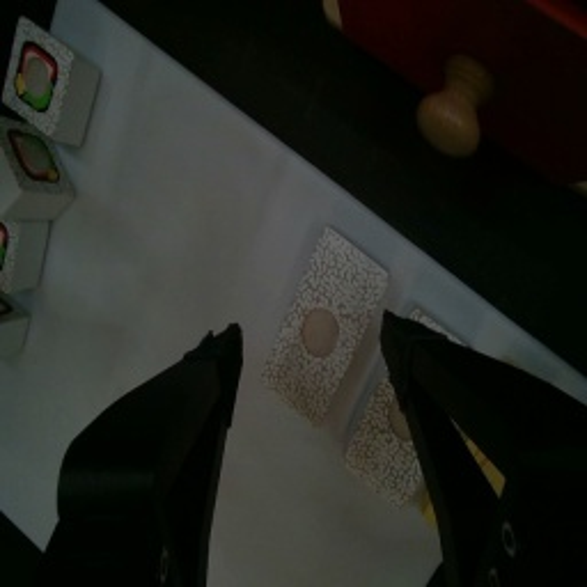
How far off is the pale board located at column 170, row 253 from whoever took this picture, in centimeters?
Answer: 21.7 centimeters.
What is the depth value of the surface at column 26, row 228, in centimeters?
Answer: It's 21.7 centimeters away.
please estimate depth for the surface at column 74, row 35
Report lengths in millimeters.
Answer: Roughly 220 millimeters.
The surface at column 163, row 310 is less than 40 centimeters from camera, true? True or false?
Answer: True
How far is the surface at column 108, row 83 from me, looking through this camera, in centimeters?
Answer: Somewhere near 21.7 centimeters.
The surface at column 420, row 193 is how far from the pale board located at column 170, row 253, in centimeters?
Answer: Around 14.5 centimeters, point to point.
